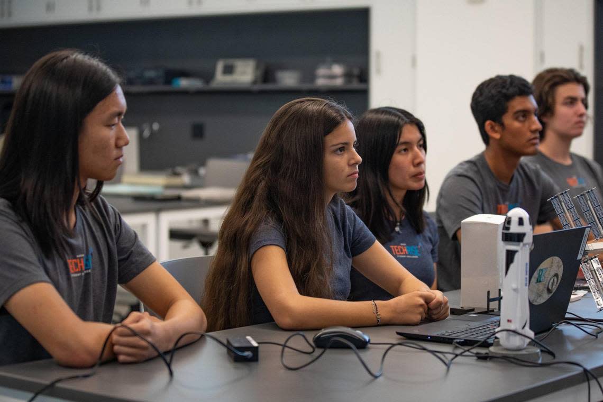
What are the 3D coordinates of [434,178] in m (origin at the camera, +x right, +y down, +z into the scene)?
(0.90, -0.15, 5.20)

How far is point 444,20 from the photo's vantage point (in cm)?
503

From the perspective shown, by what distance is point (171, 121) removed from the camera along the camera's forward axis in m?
6.79

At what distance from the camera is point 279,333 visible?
62.1 inches

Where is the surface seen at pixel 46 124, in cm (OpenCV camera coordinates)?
(-47, -14, 142)

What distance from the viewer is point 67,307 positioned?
4.40 ft

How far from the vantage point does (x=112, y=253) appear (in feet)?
5.31

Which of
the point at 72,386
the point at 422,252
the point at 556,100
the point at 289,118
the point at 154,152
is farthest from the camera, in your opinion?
the point at 154,152

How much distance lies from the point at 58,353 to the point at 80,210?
1.22 ft

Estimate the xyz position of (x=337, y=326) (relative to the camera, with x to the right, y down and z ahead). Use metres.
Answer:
(0.07, 0.26, 1.57)

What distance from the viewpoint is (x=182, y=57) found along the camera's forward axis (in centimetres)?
670

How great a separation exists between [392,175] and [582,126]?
4.71 ft

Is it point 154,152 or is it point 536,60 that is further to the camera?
point 154,152

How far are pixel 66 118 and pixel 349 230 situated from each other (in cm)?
82

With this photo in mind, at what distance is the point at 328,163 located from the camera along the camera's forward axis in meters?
1.84

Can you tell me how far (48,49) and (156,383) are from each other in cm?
672

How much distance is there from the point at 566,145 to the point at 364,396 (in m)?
2.55

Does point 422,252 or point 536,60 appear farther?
point 536,60

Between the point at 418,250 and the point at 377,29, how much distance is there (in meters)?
3.43

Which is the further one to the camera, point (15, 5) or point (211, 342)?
point (15, 5)

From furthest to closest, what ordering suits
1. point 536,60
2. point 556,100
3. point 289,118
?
point 536,60, point 556,100, point 289,118

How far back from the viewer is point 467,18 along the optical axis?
4.94 metres

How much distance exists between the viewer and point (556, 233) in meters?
1.50
